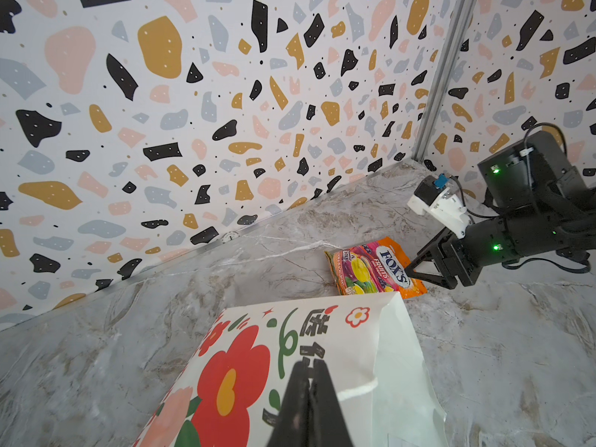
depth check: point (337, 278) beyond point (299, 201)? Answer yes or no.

No.

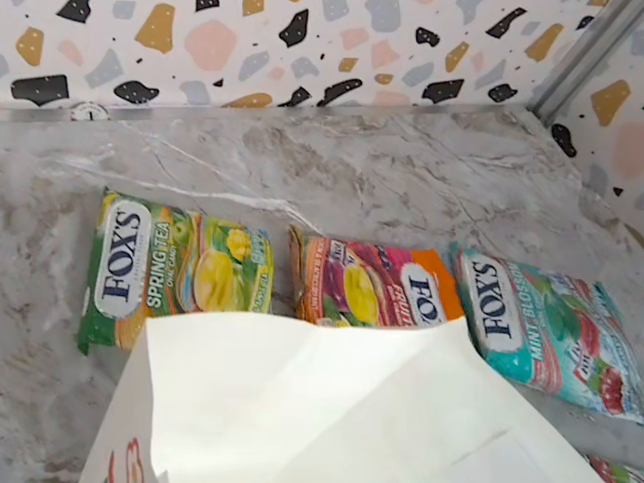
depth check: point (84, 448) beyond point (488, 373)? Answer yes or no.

Yes.

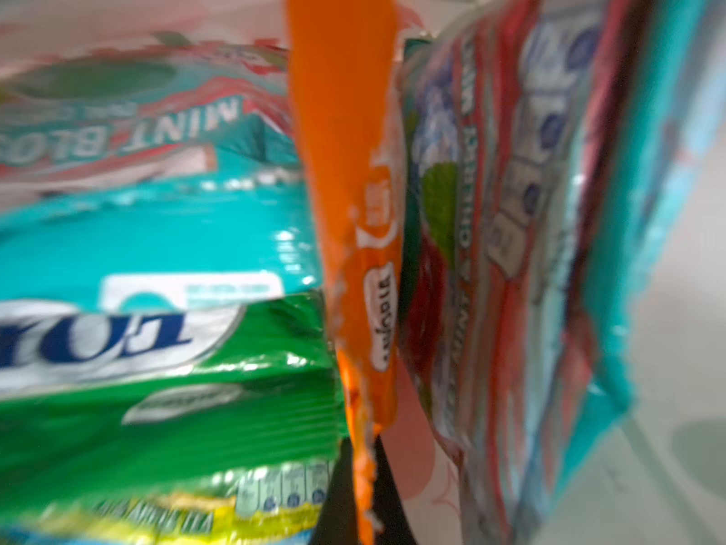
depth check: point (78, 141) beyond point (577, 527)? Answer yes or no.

No.

